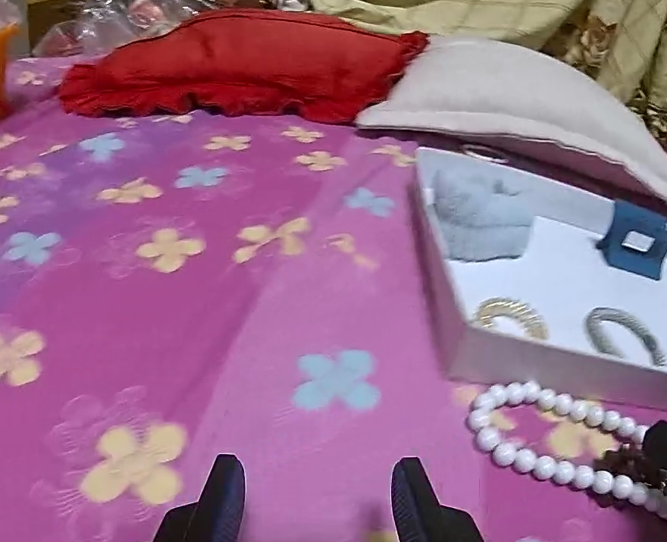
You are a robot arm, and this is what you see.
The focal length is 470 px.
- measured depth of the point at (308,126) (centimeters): 45.1
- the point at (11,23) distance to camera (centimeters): 34.9
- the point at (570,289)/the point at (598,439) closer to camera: point at (598,439)
